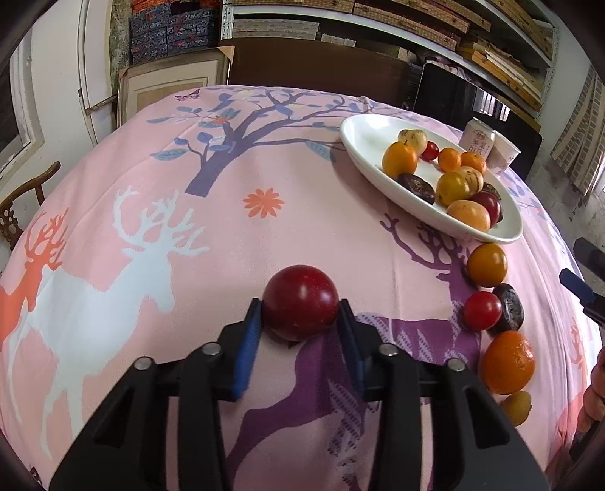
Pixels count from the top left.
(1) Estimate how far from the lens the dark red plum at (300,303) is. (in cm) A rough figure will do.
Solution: 10
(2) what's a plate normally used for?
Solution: It's used for serving or holding food.
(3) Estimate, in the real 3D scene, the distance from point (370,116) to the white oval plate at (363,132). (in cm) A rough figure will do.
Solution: 4
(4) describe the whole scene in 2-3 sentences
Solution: A table is covered with a pink cloth printed with deer and trees, and a black gripper with blue pads holds a round dark red fruit over it. To the right are a white plate of mixed fruit, a few loose fruits, and part of a hand at the edge. Shelves with stacked boxes and flat items are in the background.
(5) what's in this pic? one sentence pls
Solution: A gripper is closed around a round dark red fruit above a pink patterned tablecloth, with more fruit on and beside a white plate.
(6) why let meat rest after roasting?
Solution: Resting helps the meat keep more of its juices when you cut it.
